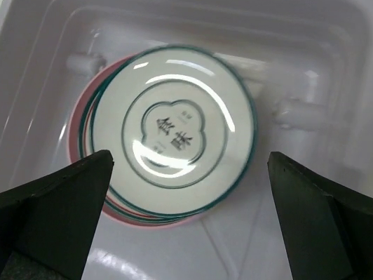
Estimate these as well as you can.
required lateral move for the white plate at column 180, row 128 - Left
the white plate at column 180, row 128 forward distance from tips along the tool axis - 11cm
